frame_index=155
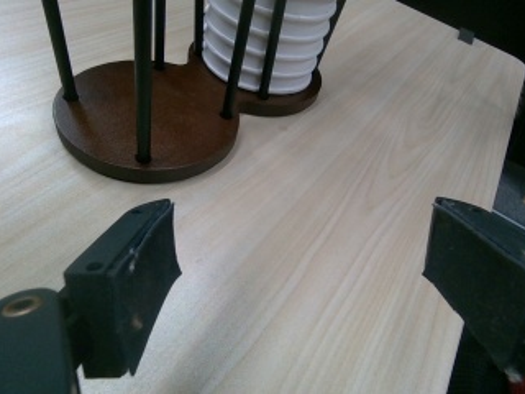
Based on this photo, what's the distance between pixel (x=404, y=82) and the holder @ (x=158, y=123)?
9.9 in.
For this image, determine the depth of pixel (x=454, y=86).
14.4 in.
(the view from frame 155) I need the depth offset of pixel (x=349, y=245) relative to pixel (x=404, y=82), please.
-5.8 in.
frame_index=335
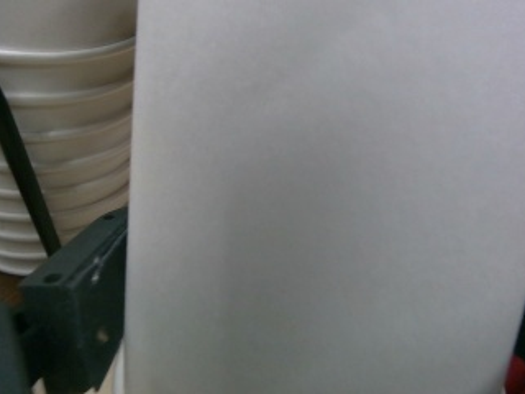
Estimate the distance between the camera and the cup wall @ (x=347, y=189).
2.0 in.
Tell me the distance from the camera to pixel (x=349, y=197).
2.0 in.
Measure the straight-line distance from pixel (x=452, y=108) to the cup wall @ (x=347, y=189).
0.7 in.
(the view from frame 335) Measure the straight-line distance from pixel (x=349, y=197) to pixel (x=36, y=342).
2.3 in.
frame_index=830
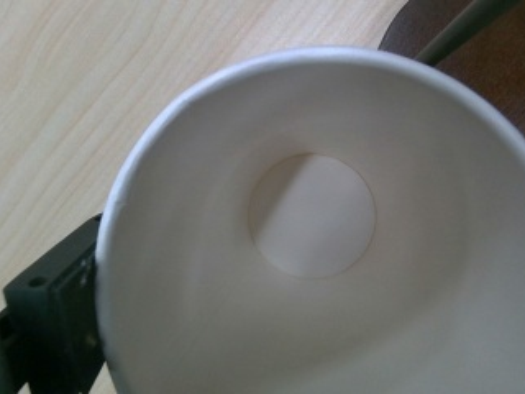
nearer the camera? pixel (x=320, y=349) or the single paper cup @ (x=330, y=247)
Pixel (x=320, y=349).
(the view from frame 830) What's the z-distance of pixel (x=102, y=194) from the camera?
7.2 in.
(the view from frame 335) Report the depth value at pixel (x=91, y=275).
2.6 in.
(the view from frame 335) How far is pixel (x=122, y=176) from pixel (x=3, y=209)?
1.8 in.
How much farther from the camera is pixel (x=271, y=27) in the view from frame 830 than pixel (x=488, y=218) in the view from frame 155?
3.5 in.
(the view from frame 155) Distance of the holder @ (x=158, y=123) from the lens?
8.2 in.
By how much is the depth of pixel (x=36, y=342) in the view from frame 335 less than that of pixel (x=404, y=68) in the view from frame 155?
12.0 in.
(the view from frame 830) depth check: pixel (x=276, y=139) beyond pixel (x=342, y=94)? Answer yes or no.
Yes.
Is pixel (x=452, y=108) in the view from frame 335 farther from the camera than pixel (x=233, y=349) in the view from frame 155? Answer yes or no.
No.
